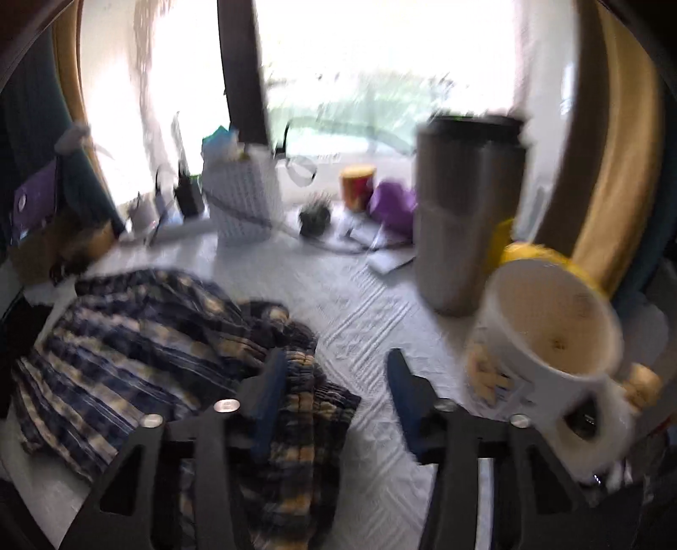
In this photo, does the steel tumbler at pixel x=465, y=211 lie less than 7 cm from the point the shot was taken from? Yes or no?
No
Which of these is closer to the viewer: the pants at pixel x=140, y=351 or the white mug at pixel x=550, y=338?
The white mug
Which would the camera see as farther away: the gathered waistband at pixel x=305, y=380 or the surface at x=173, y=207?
The surface at x=173, y=207
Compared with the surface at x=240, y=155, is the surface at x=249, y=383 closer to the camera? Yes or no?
Yes
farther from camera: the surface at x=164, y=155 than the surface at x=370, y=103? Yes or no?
Yes
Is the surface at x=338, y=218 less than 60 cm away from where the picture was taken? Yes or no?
Yes
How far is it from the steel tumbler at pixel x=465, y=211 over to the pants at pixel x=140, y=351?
About 28.4 cm
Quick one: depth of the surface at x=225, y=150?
About 27.8 cm
